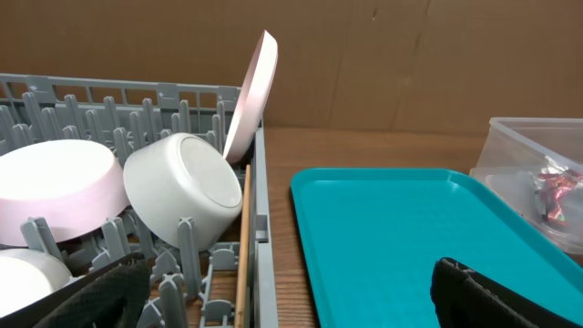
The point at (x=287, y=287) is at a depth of 28.4 centimeters.
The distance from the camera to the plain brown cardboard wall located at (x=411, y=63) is 57.9 centimeters.
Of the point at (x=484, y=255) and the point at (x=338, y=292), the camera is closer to the point at (x=338, y=292).
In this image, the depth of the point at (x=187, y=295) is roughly 25.1 centimeters.
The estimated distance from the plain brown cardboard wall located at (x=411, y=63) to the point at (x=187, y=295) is 55.5 centimeters.
